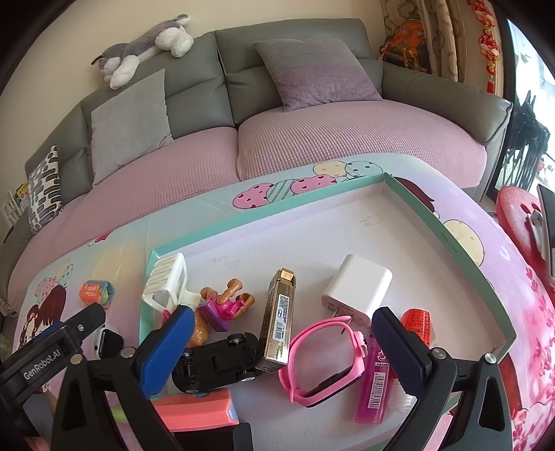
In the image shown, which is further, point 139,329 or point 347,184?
point 347,184

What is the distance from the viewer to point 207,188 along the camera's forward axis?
38.5 cm

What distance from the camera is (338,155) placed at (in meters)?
0.377

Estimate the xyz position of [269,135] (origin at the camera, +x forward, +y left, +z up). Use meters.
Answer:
(0.469, 0.030, 0.265)

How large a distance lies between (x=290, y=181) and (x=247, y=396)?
26.8 cm

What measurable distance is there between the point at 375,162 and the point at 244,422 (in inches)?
14.47

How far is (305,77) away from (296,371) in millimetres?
799

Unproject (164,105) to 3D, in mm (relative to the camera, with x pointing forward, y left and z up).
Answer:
(606, 453, 545)

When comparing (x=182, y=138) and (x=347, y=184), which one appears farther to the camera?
(x=182, y=138)

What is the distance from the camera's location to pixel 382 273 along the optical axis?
0.474 ft

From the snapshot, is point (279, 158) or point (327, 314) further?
point (279, 158)

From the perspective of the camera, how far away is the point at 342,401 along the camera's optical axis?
11.5 centimetres

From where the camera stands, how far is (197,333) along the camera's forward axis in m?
0.139

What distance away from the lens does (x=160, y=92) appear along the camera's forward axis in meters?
0.580

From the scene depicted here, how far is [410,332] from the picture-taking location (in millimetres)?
75

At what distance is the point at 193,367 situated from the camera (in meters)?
0.126

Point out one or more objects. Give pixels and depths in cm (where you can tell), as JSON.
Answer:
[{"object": "cream hair clip", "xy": [168, 283], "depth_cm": 14.9}, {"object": "small doll", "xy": [225, 305], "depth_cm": 14.5}, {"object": "teal-rimmed tray", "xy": [430, 228], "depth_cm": 17.5}, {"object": "plush dog", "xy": [146, 45]}, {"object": "magenta lighter", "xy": [375, 382], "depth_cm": 11.0}, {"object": "white charger", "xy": [357, 290], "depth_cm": 14.1}]

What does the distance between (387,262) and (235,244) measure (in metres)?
0.155
